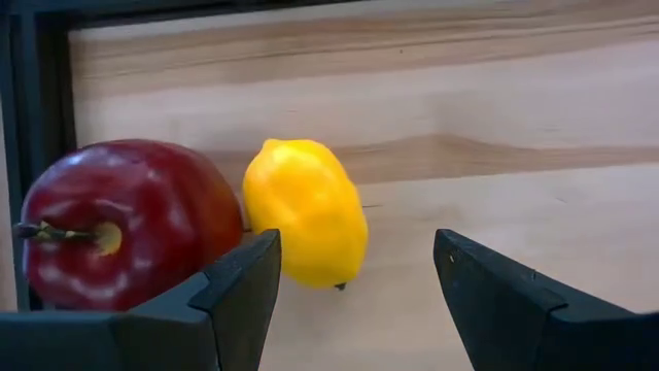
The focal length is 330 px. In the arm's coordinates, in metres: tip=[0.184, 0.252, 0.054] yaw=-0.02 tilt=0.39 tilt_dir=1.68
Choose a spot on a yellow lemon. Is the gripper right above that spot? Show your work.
Yellow lemon: at (307, 212)
Going straight down, the gripper lands at: (360, 237)
Error right in the image: about -0.020 m
Error up in the image: about 0.011 m
Image right, in the arm's axes = (cos(yaw), sin(yaw)) = (cos(-0.02), sin(-0.02)) = (1.000, -0.020)
Image up, in the arm's axes = (-sin(yaw), cos(yaw)) = (0.020, 1.000)
Move = error right * image right + error up * image up = -0.020 * (1.000, -0.020) + 0.011 * (0.020, 1.000) = (-0.020, 0.011) m
Goal = tip + move = (0.184, 0.252) + (-0.020, 0.011) = (0.164, 0.263) m
Length of the move = sqrt((-0.020)^2 + 0.011^2) = 0.023 m
Lined up (within 0.02 m)? 0.023 >= 0.02, so no
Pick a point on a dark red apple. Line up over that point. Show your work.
Dark red apple: at (123, 223)
Going straight down, the gripper lands at: (360, 237)
Error right in the image: about -0.072 m
Error up in the image: about 0.008 m
Image right, in the arm's axes = (cos(yaw), sin(yaw)) = (cos(-0.02), sin(-0.02)) = (1.000, -0.020)
Image up, in the arm's axes = (-sin(yaw), cos(yaw)) = (0.020, 1.000)
Move = error right * image right + error up * image up = -0.072 * (1.000, -0.020) + 0.008 * (0.020, 1.000) = (-0.072, 0.009) m
Goal = tip + move = (0.184, 0.252) + (-0.072, 0.009) = (0.112, 0.261) m
Length of the move = sqrt((-0.072)^2 + 0.009^2) = 0.073 m
Already lined up (within 0.02 m)? 0.073 >= 0.02, so no
